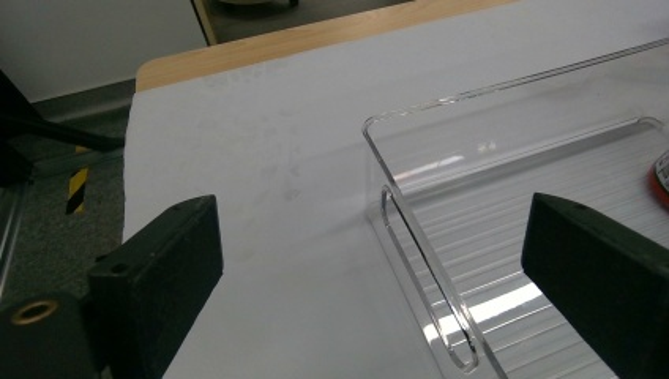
[request] I want to know how far point (273,315) is from point (399,171). Answer in inches.
[reply] 5.4 inches
[request] Where along the depth axis is point (269,318), counting from the camera in inches?
[reply] 7.9 inches
[request] Work out which of point (44,243) and point (313,135) is closer to the camera.
[reply] point (313,135)
[request] Check whether the distance from the camera to point (399,171) exceeds 20 inches. Return a boolean.
[reply] false
[request] Distance of point (269,318) relative to point (44,243) in inches?
[reply] 42.4 inches
[request] Which is farther away in this picture, point (390,157) or point (273,315)?
[reply] point (390,157)
[request] Find the distance between point (644,120) and the camera. Answer in inches.
[reply] 10.9 inches
